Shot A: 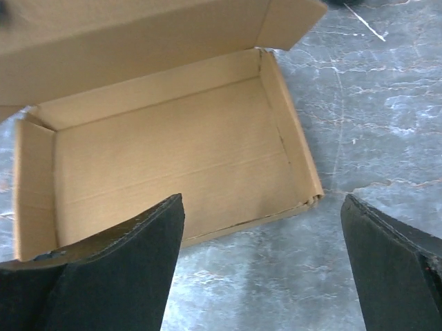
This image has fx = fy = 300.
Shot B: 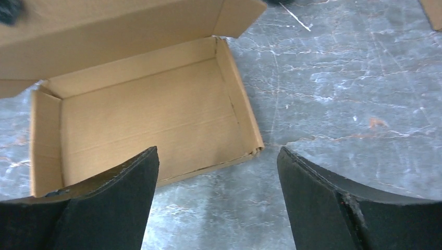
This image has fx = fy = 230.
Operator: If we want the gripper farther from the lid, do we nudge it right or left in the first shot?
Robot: Right.
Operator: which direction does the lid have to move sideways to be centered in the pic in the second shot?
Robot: Right.
